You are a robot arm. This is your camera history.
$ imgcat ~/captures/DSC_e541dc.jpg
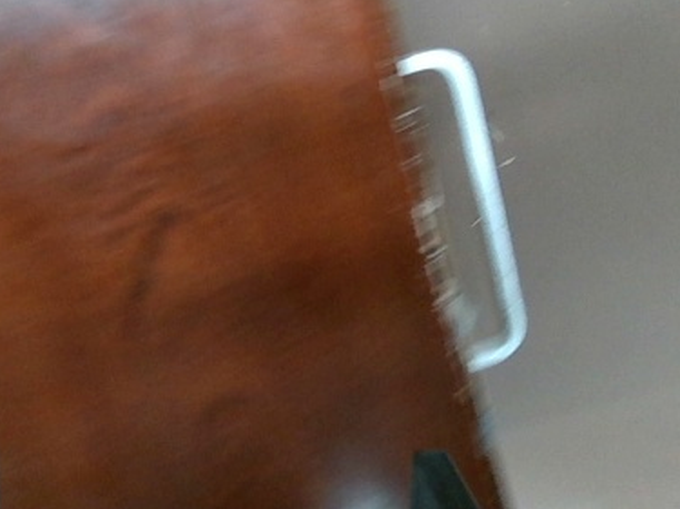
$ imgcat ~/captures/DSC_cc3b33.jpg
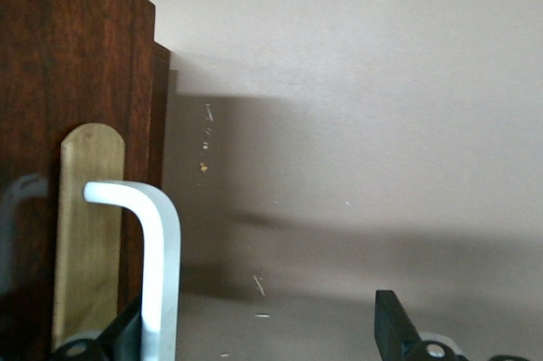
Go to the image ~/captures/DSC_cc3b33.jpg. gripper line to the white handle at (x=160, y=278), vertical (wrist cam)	1.0 inches up
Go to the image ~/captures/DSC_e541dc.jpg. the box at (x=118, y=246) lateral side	Left
